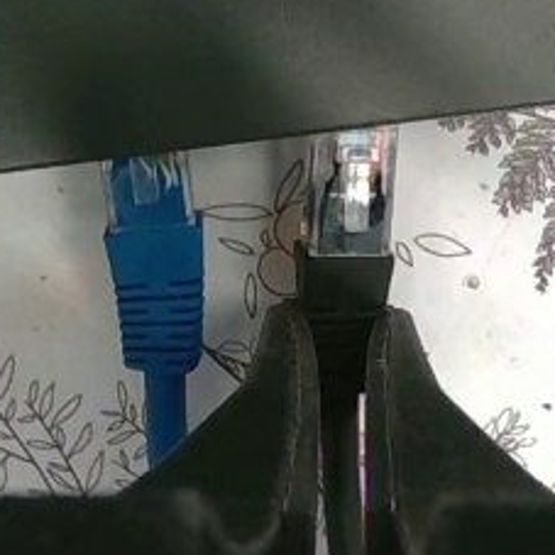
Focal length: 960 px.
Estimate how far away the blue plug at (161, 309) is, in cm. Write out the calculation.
Physical size ≈ 1.2 cm
Endpoints: (117, 312), (200, 308)
Apparent size = √((200 − 117)² + (312 − 308)²) = 83 px
Depth = focal length × physical size ÷ apparent size = 960 × 1.2 ÷ 83 = 13.9 cm
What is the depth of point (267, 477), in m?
0.082
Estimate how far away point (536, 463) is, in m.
0.168
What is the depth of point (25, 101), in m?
0.115
